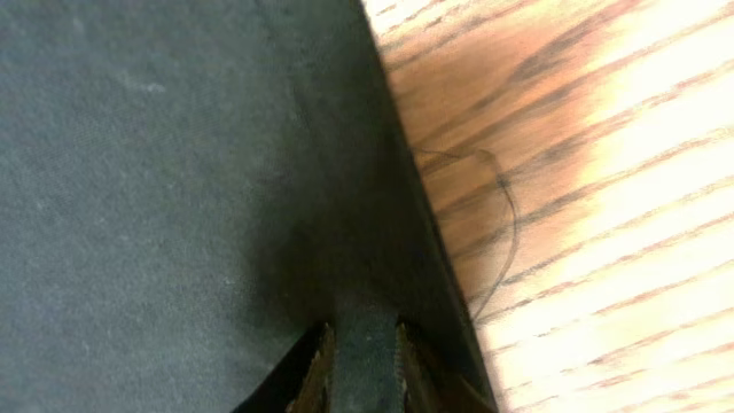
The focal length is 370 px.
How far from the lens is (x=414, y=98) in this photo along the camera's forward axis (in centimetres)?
7.9

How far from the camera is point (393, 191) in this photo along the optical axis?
83 millimetres

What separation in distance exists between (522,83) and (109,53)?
87 millimetres

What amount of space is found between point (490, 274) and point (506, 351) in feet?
0.07

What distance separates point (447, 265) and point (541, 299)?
25 millimetres

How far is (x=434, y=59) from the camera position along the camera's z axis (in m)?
0.08

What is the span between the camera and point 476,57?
0.249 feet

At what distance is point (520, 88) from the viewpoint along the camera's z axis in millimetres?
77

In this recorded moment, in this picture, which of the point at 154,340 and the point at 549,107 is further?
the point at 154,340

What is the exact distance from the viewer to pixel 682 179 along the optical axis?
3.08 inches

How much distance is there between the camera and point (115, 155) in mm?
85

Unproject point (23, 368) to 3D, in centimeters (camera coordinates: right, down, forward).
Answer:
(-9.8, 4.7, 10.7)

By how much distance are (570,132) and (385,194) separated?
4.1 centimetres

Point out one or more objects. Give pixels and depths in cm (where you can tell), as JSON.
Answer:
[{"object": "loose thread", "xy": [514, 226]}, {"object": "black fabric", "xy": [150, 172], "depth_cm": 8.6}]

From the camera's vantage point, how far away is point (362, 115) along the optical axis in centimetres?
7.8

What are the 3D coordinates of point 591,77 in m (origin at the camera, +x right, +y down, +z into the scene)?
(0.046, -0.026, 0.075)
